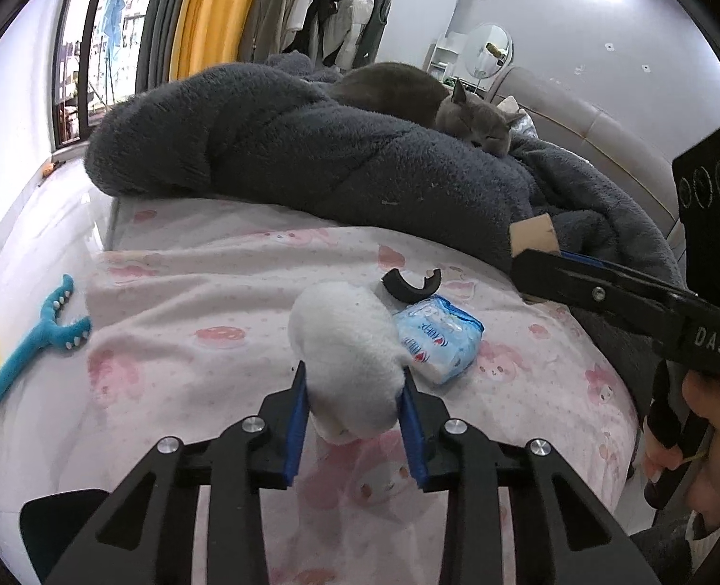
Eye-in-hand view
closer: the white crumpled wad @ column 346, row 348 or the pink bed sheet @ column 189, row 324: white crumpled wad
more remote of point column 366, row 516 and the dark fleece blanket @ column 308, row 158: dark fleece blanket @ column 308, row 158
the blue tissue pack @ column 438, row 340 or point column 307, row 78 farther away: point column 307, row 78
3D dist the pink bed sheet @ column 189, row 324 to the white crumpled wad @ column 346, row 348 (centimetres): 11.0
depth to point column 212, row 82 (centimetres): 18.5
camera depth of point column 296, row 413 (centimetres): 8.4
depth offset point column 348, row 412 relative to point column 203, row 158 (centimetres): -12.3
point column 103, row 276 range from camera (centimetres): 14.7
